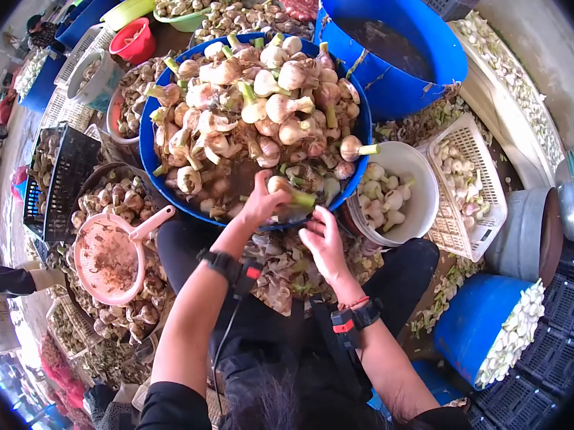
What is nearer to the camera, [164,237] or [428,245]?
[164,237]

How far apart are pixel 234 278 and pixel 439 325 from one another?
3.991 ft

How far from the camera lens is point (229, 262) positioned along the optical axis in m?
0.342

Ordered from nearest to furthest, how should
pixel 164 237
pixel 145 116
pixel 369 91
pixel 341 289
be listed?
pixel 341 289 → pixel 164 237 → pixel 145 116 → pixel 369 91

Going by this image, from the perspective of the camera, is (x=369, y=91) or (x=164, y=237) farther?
(x=369, y=91)

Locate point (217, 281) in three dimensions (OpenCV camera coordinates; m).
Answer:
(-0.105, 0.101, 0.311)

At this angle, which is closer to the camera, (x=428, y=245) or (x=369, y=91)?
(x=428, y=245)

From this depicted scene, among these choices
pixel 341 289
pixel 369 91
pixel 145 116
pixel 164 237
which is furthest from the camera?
pixel 369 91

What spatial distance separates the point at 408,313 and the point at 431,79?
3.246 ft

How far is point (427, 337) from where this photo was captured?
0.955 m

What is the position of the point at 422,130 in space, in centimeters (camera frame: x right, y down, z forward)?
(62.4, -38.2, 81.4)

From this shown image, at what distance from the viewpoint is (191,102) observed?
0.417m

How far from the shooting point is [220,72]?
0.354 metres

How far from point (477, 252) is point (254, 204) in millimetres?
943

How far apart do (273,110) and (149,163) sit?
348mm

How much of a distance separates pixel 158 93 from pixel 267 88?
27.2 centimetres

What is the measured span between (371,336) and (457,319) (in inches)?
38.37

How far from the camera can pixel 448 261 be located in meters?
0.954

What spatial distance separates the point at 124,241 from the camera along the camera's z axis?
1.562 feet

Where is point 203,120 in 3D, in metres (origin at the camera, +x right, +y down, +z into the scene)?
(-0.163, -0.184, 0.382)

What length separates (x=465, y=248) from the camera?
0.669m

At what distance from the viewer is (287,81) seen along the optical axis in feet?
1.187

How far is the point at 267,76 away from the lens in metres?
0.375
